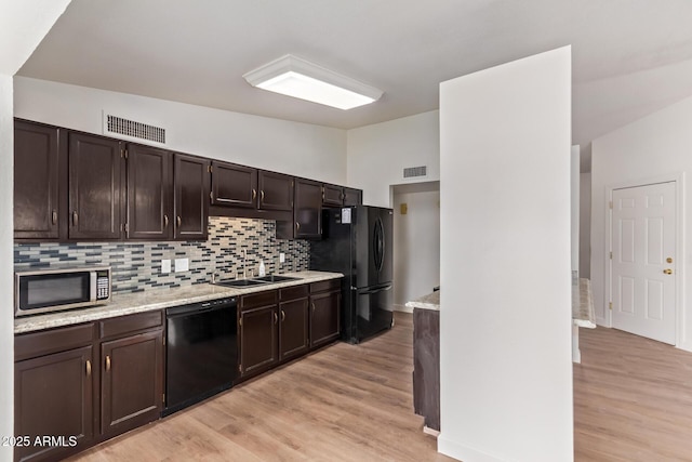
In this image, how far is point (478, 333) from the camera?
2057 millimetres

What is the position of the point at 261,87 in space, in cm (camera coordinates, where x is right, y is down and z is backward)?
(-77, -130, -303)

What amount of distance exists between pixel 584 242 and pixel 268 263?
659 centimetres

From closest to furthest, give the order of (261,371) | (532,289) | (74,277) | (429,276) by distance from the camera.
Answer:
(532,289) < (74,277) < (261,371) < (429,276)

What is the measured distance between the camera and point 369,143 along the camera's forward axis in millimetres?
5426

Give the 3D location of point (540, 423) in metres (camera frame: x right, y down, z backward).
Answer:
(1.07, 1.06, -1.85)

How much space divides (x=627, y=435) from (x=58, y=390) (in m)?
3.73

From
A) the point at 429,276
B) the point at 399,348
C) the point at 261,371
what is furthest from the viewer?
the point at 429,276

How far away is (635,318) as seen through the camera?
466cm

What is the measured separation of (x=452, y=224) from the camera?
216 centimetres

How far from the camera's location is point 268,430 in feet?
7.84

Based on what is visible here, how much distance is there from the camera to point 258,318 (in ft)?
10.6

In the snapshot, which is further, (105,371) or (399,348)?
(399,348)

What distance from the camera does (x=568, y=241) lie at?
1789mm

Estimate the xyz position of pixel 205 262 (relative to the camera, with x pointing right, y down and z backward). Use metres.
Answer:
(-1.45, 0.32, -3.46)

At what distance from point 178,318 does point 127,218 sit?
868 mm

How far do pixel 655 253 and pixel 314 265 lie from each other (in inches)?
180

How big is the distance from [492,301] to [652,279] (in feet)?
13.4

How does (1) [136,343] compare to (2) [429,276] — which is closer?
(1) [136,343]

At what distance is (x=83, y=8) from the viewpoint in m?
1.86

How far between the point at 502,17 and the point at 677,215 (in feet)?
12.6

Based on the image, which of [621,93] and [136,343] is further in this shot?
[621,93]

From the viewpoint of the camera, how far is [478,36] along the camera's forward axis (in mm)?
2562
